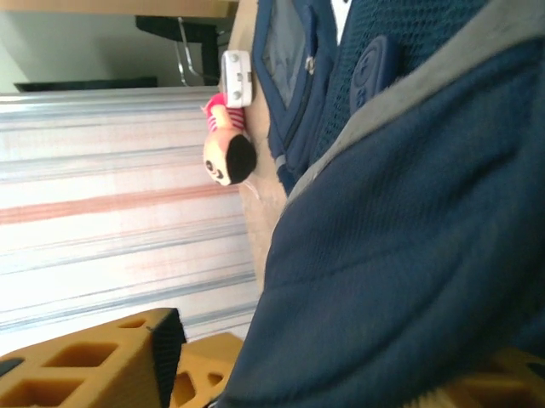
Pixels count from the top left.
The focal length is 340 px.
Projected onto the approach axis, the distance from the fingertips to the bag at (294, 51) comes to 22.1 cm.
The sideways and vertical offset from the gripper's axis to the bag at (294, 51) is 1.5 cm to the right and 6.0 cm up.
